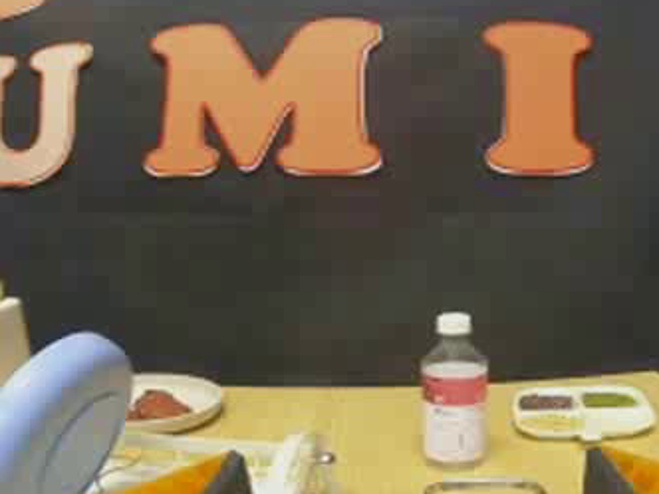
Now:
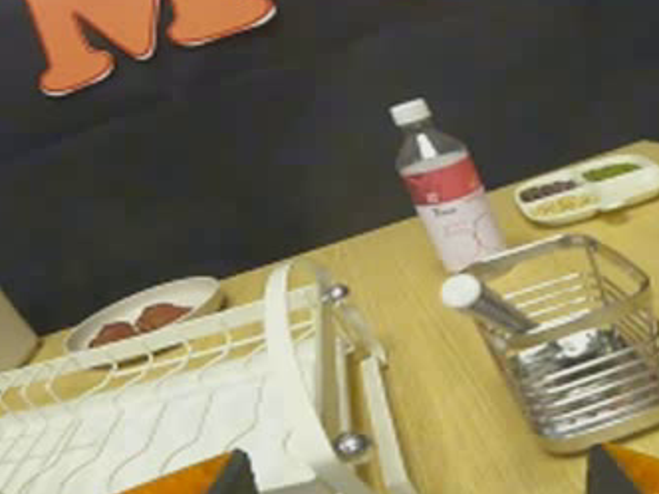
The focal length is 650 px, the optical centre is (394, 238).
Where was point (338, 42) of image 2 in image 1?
[421, 211]
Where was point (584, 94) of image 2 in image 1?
[620, 317]
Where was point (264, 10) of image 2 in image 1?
[370, 162]
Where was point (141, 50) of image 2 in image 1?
[247, 162]
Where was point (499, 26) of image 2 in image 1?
[568, 236]
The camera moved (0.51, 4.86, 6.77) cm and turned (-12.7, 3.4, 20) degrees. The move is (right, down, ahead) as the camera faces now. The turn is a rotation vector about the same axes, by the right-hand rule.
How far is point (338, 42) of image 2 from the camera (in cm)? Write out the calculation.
In image 1: (421, 211)
Lens distortion: too large to triangulate
Depth by eye ≈ 79.4 cm
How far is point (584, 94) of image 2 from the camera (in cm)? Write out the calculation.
In image 1: (620, 317)
Lens distortion: too large to triangulate
Depth by eye ≈ 83.3 cm
